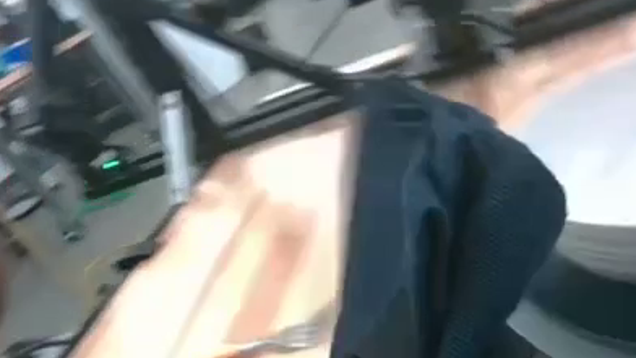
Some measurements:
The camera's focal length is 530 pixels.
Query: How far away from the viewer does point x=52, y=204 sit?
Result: 3731 mm.
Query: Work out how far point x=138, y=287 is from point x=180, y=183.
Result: 175 mm.
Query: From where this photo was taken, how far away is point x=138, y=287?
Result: 564 mm.
